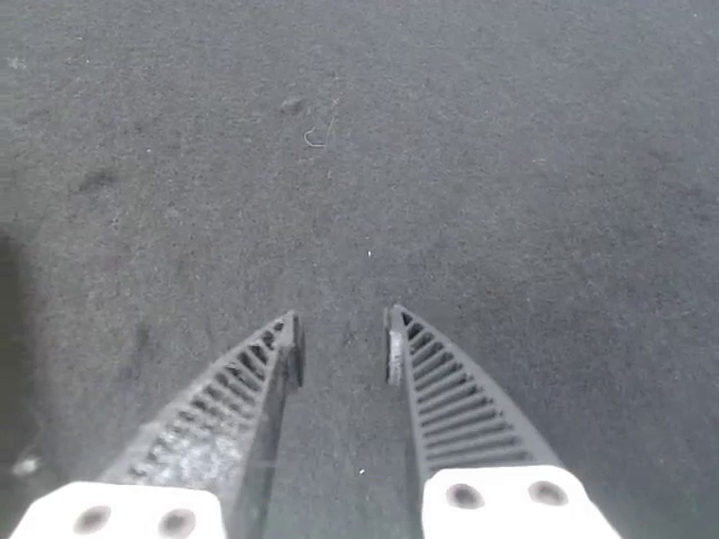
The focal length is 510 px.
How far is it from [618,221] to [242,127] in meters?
0.155

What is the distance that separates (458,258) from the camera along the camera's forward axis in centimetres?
18.8

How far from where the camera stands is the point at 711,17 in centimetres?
22.7

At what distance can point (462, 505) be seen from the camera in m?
0.078

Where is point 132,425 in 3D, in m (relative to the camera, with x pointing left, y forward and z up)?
(0.073, 0.170, -0.054)

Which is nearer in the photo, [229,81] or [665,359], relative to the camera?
[665,359]

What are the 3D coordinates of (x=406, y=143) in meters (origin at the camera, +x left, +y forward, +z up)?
(-0.022, 0.211, 0.050)

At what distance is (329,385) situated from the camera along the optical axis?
0.171 m

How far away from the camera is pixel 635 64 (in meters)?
0.219

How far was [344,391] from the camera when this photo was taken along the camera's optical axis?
0.170 meters

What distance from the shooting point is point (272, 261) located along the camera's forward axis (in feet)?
0.631

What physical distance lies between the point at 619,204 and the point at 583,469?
0.097m

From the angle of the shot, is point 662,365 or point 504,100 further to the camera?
point 504,100

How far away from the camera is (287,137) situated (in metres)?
0.216

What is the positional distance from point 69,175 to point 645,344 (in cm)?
22.9

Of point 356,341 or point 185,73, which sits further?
point 185,73

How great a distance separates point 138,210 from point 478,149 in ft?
0.455

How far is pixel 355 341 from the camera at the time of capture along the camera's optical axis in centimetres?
17.7

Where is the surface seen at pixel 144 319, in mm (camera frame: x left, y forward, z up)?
(76, 185, -21)

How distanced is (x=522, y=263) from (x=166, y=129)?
15.8 centimetres
